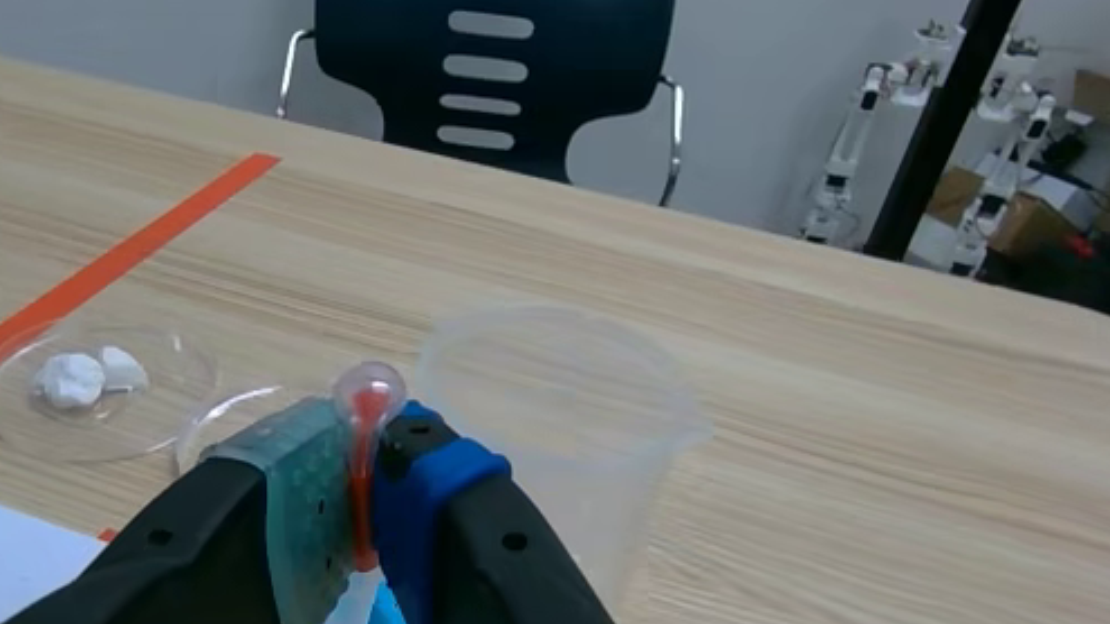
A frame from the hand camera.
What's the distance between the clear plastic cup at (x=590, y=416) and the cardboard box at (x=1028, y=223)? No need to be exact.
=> The distance is about 82in.
